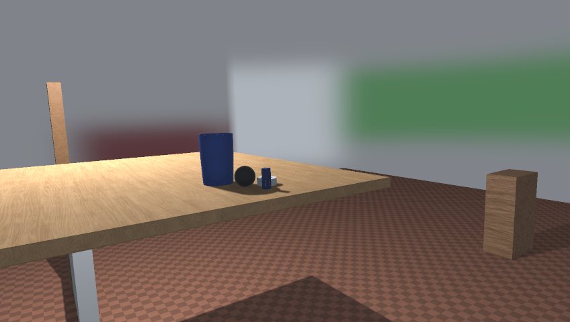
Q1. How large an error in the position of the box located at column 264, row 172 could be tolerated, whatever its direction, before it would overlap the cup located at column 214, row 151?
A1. ~12.0 centimetres

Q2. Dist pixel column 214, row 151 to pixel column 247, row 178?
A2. ~12.1 centimetres

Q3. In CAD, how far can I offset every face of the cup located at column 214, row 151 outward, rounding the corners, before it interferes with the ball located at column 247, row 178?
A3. ~3.4 centimetres

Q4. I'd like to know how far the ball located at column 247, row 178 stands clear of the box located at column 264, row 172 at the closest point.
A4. ~3.1 centimetres

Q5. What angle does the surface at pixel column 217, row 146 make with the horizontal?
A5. ~89 deg

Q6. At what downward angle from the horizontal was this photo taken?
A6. ~8 deg

